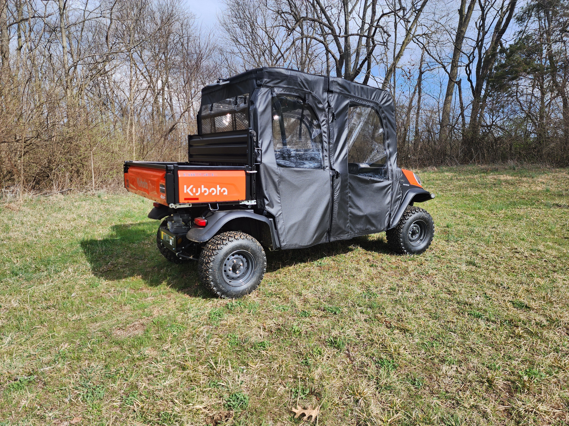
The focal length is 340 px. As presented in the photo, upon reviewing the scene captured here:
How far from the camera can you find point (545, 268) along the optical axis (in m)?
4.41

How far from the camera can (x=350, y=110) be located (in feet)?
13.9

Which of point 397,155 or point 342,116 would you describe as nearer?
point 342,116

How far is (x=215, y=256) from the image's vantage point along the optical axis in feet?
10.9

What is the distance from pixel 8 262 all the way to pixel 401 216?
5.34 m

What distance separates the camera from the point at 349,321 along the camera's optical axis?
10.4 feet

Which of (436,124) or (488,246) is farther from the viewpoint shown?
(436,124)

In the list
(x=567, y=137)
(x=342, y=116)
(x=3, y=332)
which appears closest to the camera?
(x=3, y=332)

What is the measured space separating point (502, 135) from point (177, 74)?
1586cm

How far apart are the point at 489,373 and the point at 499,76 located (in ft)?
60.2

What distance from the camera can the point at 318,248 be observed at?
17.5ft

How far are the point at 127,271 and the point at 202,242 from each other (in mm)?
1529

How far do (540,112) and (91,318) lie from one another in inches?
692

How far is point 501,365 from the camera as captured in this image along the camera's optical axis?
2.55m

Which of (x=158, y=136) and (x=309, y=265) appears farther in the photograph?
(x=158, y=136)

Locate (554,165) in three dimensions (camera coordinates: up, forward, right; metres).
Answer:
(1.87, 13.29, 10.68)

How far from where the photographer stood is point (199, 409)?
2.11 metres

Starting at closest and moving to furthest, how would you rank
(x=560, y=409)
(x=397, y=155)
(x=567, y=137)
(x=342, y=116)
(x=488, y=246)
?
(x=560, y=409)
(x=342, y=116)
(x=488, y=246)
(x=567, y=137)
(x=397, y=155)

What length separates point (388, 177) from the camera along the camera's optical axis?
471 centimetres

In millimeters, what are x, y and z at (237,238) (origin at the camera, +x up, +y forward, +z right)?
(-258, 3465, -485)

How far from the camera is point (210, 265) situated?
3.30m

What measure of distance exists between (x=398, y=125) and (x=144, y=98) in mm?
12456

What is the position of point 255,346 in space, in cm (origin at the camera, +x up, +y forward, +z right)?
(-109, 276, -24)
